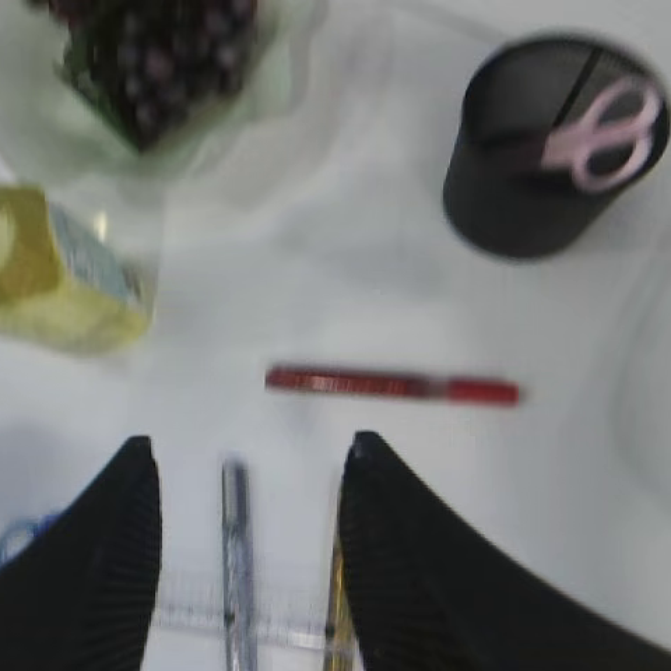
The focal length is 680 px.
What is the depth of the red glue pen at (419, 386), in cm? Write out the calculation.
Physical size ≈ 13.4 cm
Opposite edges: (266, 376), (524, 394)
Apparent size = sqrt((524 - 266)^2 + (394 - 376)^2) = 259 px
Depth = focal length * physical size / apparent size = 680 * 13.4 / 259 = 35.2 cm
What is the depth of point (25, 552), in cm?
8.1
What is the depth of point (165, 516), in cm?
37.8
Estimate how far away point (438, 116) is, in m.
0.41
